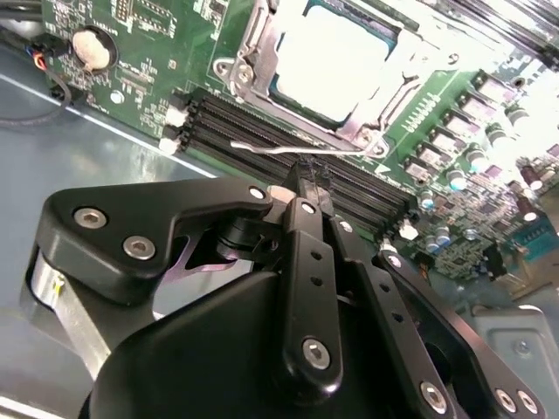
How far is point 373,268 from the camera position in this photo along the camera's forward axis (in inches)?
3.98

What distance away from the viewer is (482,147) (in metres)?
0.18

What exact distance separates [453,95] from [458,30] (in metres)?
0.03

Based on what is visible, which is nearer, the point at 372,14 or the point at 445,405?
the point at 445,405

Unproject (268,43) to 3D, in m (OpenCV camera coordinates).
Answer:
(-0.004, -0.076, 0.159)

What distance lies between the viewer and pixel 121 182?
7.36 inches

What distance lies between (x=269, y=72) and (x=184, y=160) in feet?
0.27

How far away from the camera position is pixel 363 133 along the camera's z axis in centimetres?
17.9

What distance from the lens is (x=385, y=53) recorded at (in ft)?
0.50

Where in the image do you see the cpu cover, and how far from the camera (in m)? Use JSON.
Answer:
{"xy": [254, 44], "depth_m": 0.161}

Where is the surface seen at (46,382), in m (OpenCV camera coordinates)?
(-0.077, 0.058, 0.114)

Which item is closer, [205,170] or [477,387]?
[477,387]

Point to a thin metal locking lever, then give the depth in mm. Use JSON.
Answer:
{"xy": [263, 148], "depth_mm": 197}

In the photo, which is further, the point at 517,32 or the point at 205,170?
the point at 205,170

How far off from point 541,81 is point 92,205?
184 mm

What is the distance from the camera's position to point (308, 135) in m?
0.19

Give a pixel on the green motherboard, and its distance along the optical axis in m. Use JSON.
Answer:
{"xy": [149, 52], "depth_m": 0.180}

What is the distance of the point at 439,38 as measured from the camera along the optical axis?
0.15m

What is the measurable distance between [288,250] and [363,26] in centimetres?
10.9

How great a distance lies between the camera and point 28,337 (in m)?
0.12
